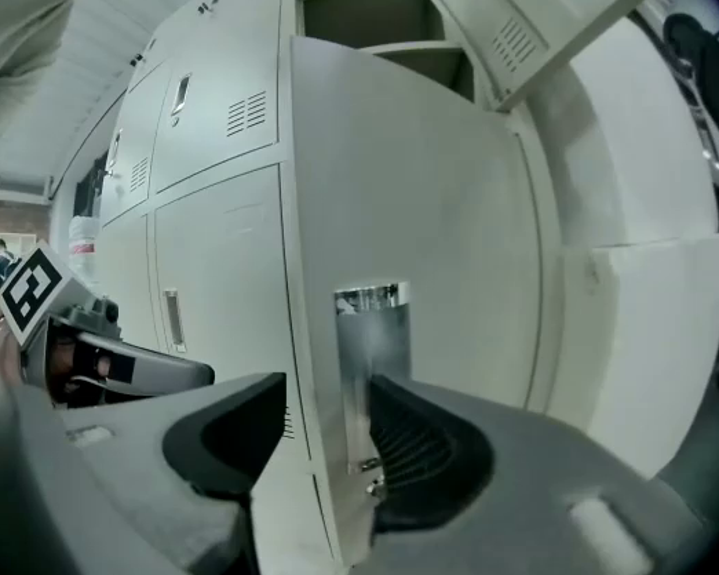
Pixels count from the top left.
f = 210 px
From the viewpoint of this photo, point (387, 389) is 3.8 in away.
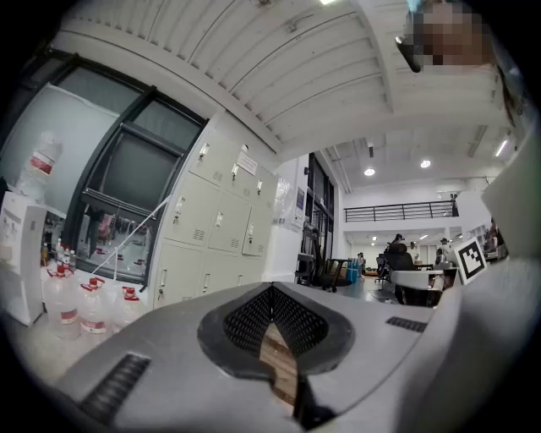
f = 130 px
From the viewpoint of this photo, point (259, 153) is 76.6 in away.
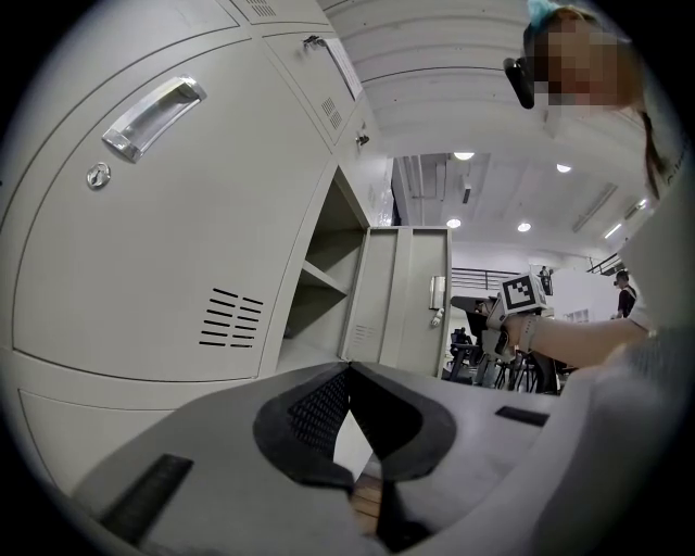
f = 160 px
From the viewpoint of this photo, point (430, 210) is 205.3 in away.
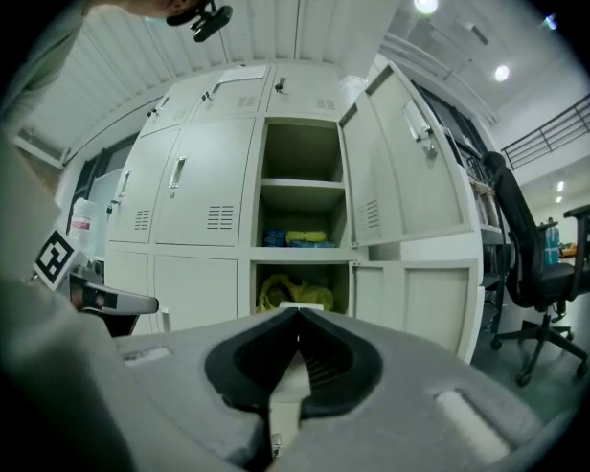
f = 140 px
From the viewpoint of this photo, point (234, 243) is 13.3 in away.
